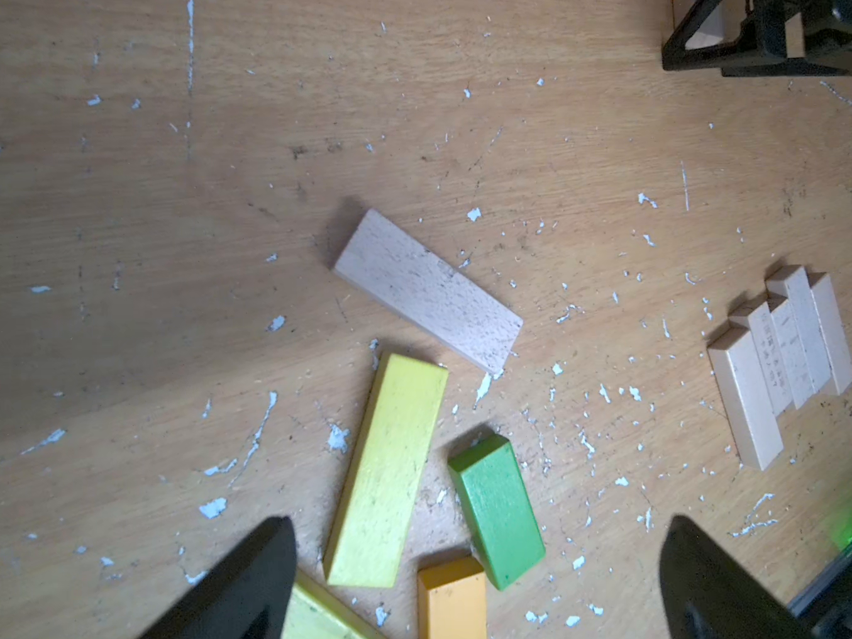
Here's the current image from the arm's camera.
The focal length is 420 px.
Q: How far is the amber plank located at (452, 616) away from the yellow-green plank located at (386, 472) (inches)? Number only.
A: 2.8
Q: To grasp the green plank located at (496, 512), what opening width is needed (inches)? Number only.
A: 1.3
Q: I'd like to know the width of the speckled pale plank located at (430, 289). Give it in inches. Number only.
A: 1.2
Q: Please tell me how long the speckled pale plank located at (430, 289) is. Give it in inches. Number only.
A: 3.5
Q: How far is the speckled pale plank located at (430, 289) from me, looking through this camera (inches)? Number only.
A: 7.5
